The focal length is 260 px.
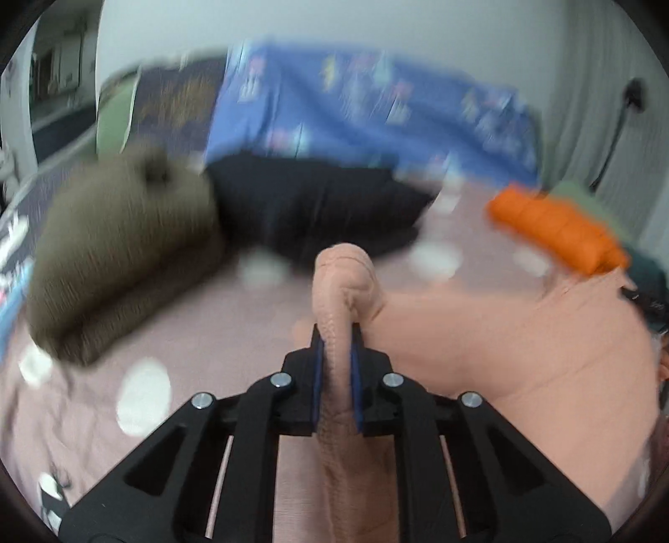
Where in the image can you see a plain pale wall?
(334,25)

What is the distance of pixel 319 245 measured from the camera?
23.0 centimetres

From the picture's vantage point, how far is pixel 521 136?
85.2cm

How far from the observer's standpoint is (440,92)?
0.80 meters

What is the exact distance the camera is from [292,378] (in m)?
0.08

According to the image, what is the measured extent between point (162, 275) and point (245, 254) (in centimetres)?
9.6

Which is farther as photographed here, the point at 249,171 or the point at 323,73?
the point at 323,73

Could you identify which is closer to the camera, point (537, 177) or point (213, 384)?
point (213, 384)

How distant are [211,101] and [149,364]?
3.105ft

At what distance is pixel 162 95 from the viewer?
27.33 inches

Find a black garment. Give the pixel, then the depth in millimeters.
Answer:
[317, 208], 221 millimeters

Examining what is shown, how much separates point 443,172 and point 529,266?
0.71 metres

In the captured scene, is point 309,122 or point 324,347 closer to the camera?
point 324,347

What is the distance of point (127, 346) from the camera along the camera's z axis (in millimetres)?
177

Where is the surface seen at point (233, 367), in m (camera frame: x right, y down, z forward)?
(-0.076, 0.075, 0.174)

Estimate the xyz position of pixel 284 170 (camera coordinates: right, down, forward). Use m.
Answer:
(-0.048, -0.095, 0.237)

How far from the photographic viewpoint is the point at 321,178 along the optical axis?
0.747ft

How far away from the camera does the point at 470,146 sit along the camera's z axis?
33.92 inches

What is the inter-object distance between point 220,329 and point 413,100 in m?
1.00
